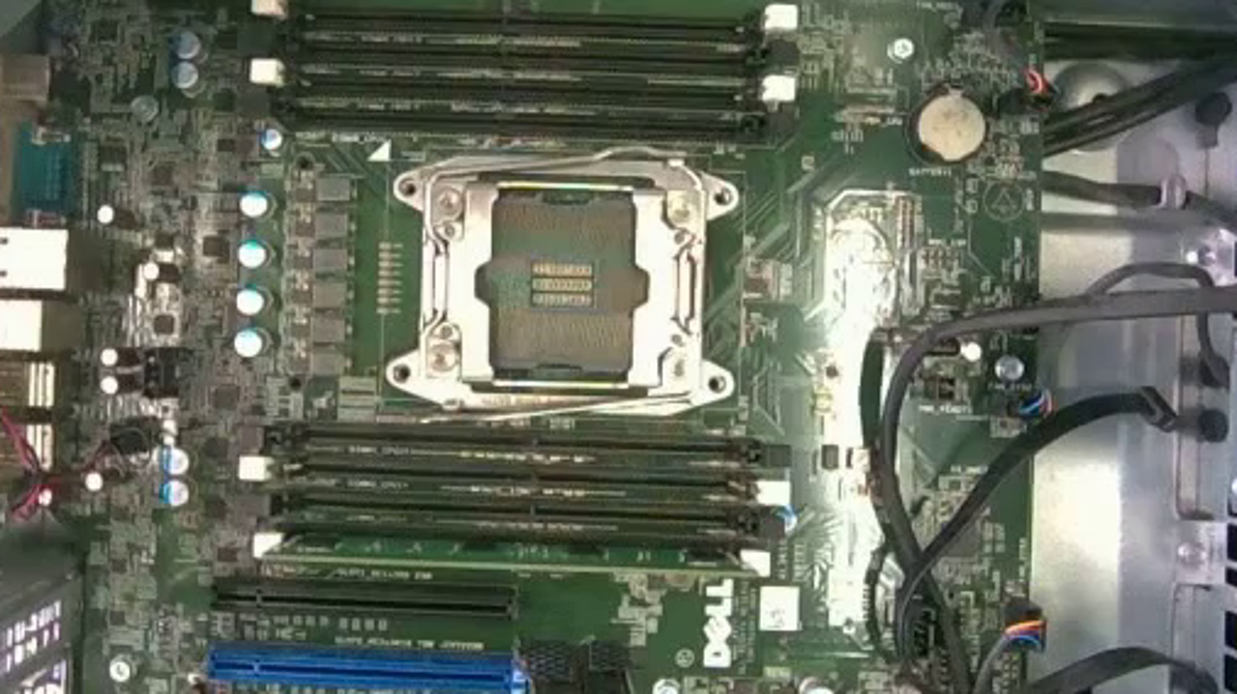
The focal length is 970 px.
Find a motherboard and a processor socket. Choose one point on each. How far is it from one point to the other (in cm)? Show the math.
Motherboard: at (485, 294), depth ≈ 29.1 cm
Processor socket: at (561, 260), depth ≈ 29.1 cm
Gap across the image ≈ 2.5 cm
Depth gap = 29.1 - 29.1 = 0.0 cm
Straight-line distance = √(gap across the image² + depth gap²) = √(2.5² + 0.0²) = 2.5 cm
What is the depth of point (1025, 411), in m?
0.28
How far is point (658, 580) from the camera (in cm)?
29.2
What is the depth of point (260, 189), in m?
0.30
